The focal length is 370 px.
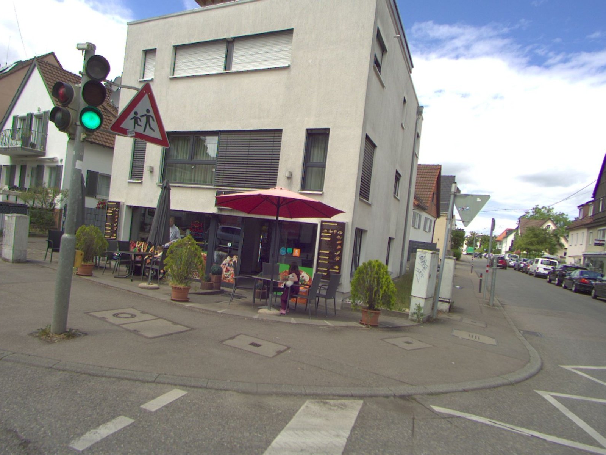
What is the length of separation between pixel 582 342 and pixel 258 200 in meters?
8.00

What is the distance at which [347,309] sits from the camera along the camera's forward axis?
31.0 feet

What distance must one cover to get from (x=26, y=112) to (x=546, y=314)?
26628mm

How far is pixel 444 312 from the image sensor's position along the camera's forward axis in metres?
10.1

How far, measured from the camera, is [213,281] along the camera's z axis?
1047 centimetres

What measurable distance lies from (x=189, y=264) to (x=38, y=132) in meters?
19.3

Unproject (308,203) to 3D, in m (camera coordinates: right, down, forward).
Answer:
(0.13, -0.50, 8.29)

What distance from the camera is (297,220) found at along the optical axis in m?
10.1

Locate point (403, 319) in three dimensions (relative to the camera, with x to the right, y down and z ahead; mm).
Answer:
(2332, 2066, 8778)

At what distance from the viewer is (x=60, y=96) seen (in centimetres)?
421

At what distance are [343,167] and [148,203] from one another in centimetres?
678

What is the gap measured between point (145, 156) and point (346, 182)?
7.06m

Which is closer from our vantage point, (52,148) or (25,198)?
(25,198)

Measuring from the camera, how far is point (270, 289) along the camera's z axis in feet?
28.7

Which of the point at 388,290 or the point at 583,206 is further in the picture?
the point at 583,206

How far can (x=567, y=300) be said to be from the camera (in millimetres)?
17859

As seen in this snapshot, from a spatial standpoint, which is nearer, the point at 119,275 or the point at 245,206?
the point at 245,206

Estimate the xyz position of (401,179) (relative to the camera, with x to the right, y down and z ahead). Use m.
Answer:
(4.06, -1.89, 15.64)

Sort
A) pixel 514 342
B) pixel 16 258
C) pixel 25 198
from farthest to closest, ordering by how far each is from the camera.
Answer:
1. pixel 25 198
2. pixel 16 258
3. pixel 514 342

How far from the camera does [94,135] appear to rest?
14.2 ft

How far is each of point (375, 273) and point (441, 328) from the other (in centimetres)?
213

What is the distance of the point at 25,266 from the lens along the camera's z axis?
885cm

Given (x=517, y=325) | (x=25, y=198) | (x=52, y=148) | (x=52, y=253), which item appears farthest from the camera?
(x=52, y=148)
